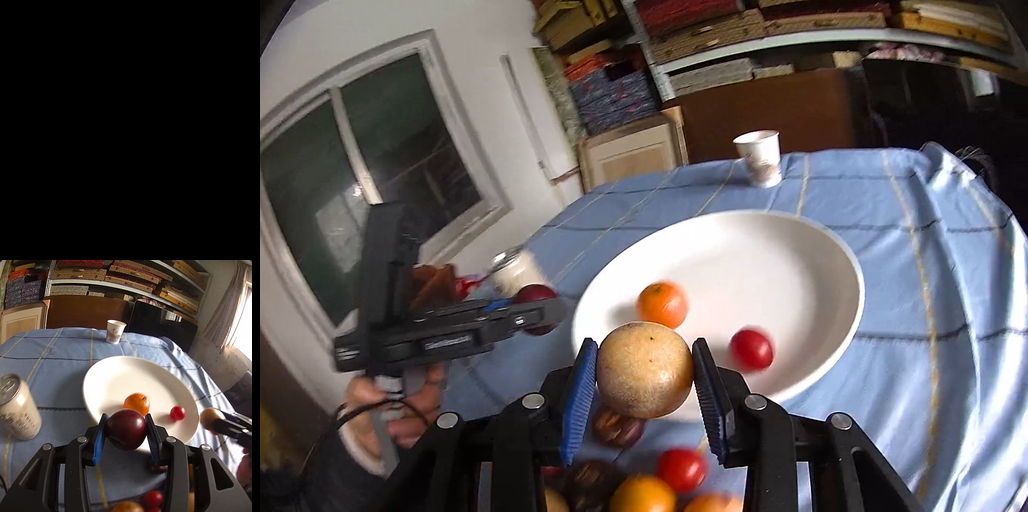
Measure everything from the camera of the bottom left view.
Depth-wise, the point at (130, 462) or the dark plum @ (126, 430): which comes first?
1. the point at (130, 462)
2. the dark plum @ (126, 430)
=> 2
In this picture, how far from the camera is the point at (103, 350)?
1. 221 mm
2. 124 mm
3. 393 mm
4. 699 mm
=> 3
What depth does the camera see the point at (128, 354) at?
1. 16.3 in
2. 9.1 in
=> 1
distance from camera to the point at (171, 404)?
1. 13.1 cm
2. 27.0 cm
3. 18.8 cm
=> 2
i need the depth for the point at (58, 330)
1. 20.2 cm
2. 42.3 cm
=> 2
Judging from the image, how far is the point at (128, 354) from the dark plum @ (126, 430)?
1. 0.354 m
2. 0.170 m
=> 1
